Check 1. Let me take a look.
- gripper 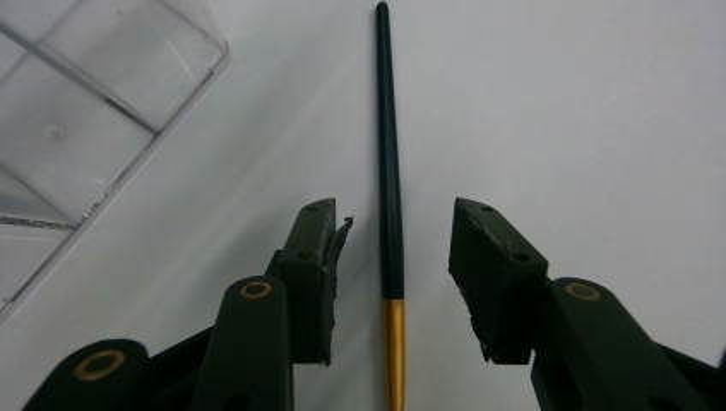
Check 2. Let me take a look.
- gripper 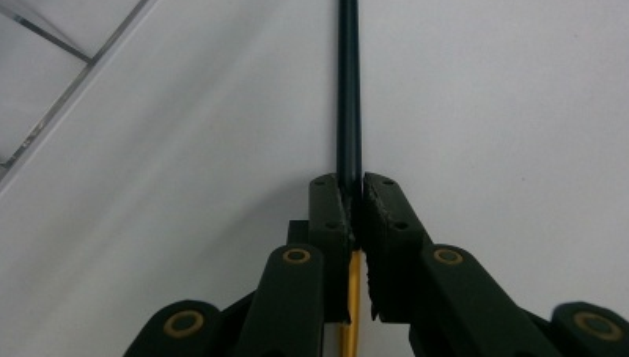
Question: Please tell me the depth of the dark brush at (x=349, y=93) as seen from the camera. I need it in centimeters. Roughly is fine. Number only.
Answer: 11

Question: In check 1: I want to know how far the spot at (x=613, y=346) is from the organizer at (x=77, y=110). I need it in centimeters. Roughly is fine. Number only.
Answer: 17

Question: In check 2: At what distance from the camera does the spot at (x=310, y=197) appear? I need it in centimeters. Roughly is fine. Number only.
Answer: 9

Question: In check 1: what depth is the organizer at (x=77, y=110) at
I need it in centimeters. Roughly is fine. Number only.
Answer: 13

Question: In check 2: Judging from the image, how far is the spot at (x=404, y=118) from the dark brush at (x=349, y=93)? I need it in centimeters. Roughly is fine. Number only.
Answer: 2

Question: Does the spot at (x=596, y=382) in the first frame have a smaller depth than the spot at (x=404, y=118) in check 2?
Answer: yes

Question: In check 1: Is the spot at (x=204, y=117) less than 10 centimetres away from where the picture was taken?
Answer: no

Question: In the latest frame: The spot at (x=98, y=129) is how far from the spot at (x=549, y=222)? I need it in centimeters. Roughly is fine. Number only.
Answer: 15

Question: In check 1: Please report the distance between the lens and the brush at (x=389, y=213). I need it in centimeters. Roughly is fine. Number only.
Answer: 13

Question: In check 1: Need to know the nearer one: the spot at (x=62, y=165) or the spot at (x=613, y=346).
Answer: spot at (x=613, y=346)

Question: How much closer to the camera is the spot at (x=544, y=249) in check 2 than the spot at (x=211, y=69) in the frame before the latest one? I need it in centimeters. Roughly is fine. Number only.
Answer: 2

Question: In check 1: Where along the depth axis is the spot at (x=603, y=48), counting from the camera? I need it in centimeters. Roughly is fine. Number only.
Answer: 15

